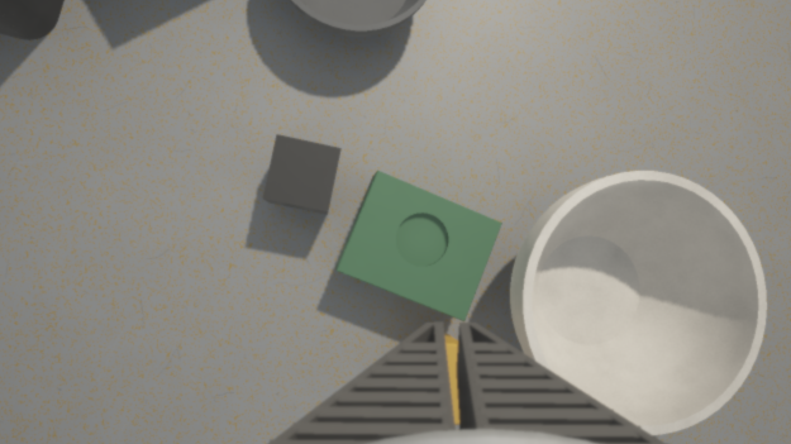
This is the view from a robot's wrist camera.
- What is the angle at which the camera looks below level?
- 82 deg
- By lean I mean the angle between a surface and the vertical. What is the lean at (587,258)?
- 90 deg
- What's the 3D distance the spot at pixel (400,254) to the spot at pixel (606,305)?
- 12.0 cm
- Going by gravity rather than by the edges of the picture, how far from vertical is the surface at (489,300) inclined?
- 90 deg
